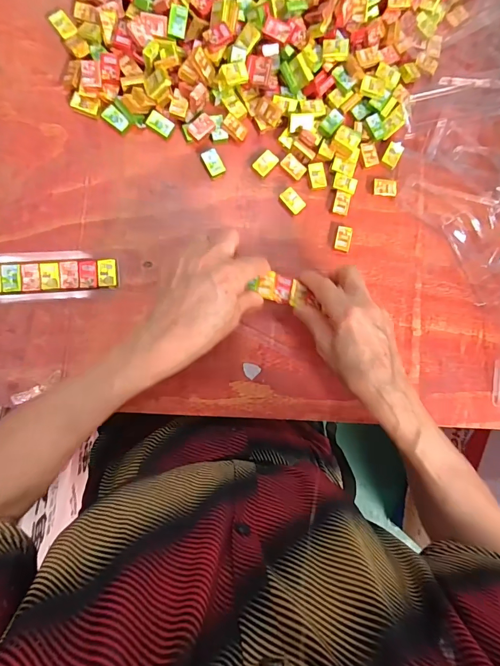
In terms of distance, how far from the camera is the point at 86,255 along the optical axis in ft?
1.18

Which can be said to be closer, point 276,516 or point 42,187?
point 276,516

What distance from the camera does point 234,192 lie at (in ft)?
1.27

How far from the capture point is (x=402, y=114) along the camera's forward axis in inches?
15.66

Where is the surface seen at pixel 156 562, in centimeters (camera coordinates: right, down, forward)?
(-6.0, 14.6, 23.7)

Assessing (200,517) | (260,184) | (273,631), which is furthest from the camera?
(260,184)

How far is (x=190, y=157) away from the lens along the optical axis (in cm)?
38.2

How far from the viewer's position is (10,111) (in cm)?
35.9

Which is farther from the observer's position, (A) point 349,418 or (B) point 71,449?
(A) point 349,418

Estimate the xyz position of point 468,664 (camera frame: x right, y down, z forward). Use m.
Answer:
(0.122, 0.184, 0.206)

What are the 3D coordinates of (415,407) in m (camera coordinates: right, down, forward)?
(0.140, 0.063, 0.314)

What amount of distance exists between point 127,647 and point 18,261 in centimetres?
31.9

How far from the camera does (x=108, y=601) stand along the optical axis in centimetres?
21.2

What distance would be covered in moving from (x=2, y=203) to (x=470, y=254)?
492mm

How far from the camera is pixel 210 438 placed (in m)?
0.40

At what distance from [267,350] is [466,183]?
0.29 m

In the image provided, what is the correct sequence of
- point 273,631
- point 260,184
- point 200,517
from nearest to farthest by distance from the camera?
point 273,631 < point 200,517 < point 260,184

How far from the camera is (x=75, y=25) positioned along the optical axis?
361 millimetres

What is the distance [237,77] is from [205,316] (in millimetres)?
247

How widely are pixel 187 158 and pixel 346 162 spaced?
0.555ft

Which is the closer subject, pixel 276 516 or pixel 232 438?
pixel 276 516

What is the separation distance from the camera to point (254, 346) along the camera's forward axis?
1.267 feet

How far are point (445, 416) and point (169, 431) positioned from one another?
311 millimetres
